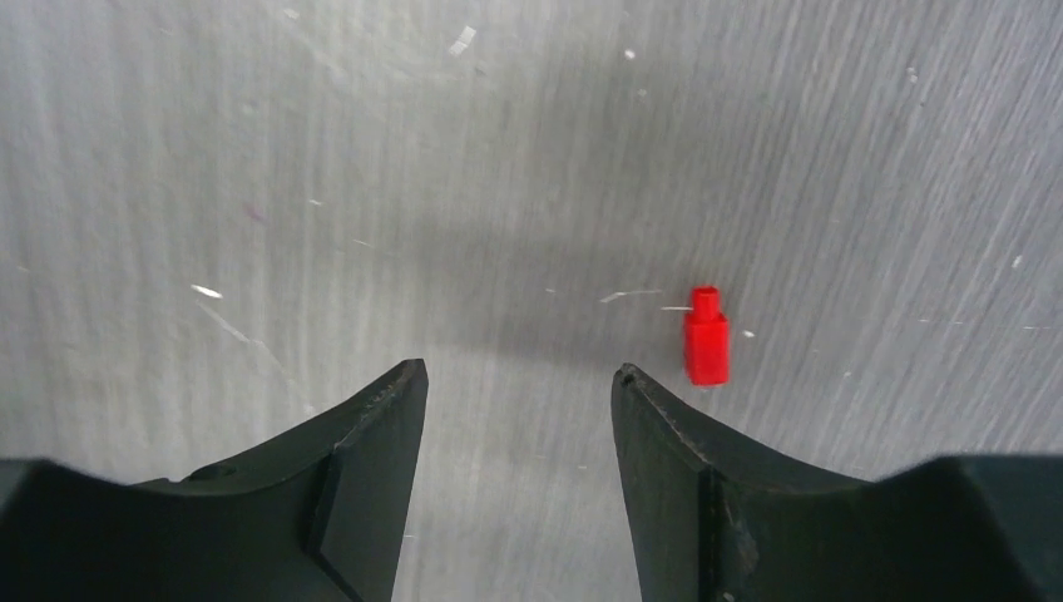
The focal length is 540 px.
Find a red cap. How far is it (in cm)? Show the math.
Position in the image: (706, 320)
Edge pixels: (706, 286), (706, 385)
Apparent size = 385 - 286 = 99 px
Actual size ~ 3.4 cm
Distance = focal length * actual size / apparent size = 540 * 3.4 / 99 = 18.5 cm
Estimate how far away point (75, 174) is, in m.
0.180
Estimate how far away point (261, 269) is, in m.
0.190
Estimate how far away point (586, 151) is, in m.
0.173
